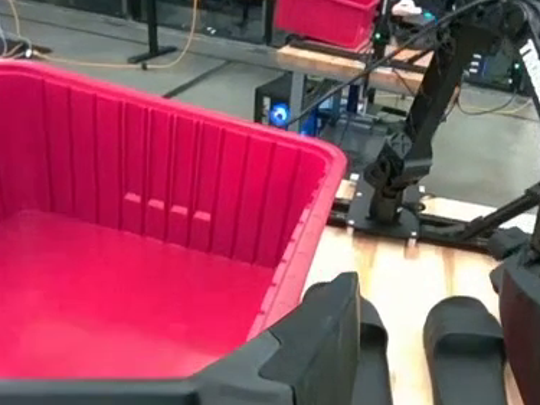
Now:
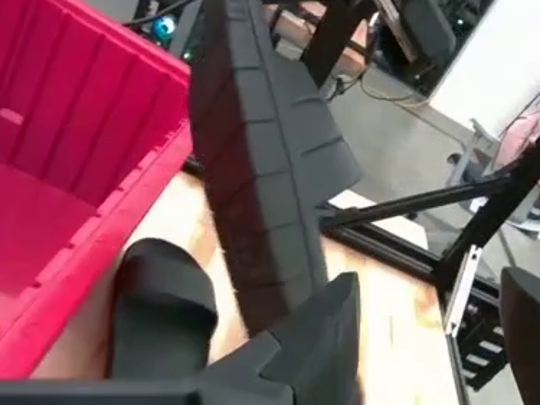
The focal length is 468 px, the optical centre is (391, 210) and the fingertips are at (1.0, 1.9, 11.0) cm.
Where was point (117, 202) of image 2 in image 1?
[294, 249]
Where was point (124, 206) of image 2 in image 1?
[300, 249]
